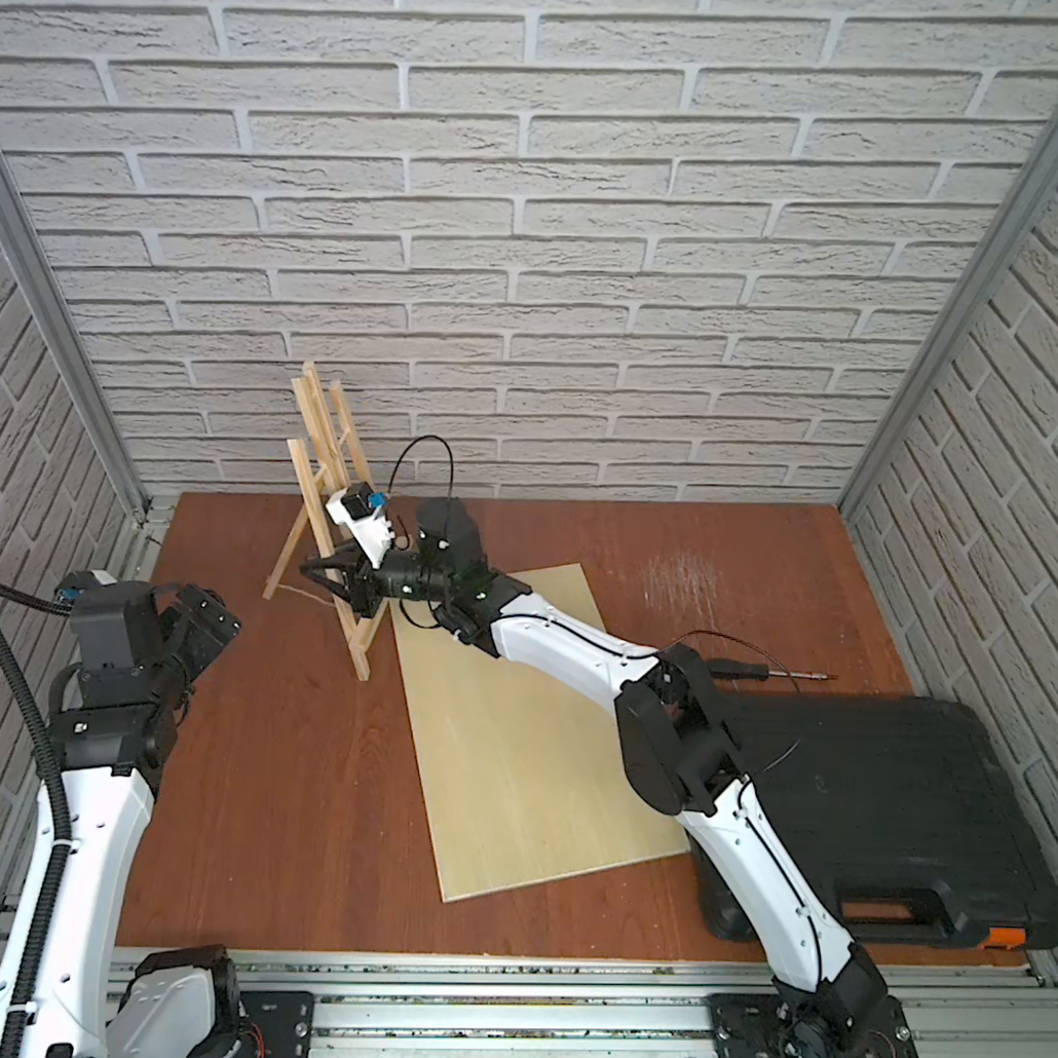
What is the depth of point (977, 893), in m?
0.78
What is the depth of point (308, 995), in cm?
77.1
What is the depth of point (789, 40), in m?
0.76
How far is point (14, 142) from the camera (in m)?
0.83
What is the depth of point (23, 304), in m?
0.94
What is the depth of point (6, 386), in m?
0.91
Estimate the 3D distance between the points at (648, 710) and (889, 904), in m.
0.46
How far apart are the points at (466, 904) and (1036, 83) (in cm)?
108.3
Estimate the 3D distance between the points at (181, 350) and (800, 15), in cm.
82.8
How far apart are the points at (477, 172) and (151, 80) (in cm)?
36.1
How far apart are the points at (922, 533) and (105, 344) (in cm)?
119.5
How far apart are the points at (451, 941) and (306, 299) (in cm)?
81.5
